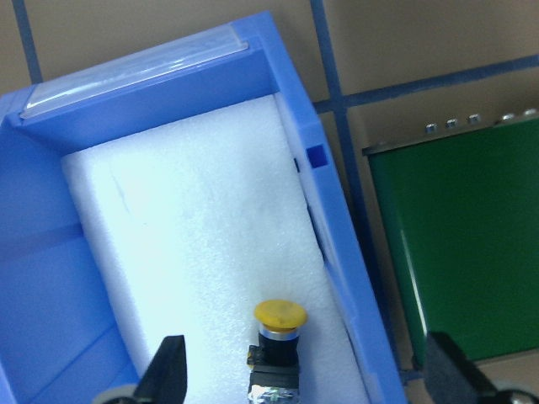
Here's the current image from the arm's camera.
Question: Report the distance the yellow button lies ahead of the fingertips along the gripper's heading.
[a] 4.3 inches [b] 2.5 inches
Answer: [a]

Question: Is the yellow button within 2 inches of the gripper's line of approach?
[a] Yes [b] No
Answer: [a]

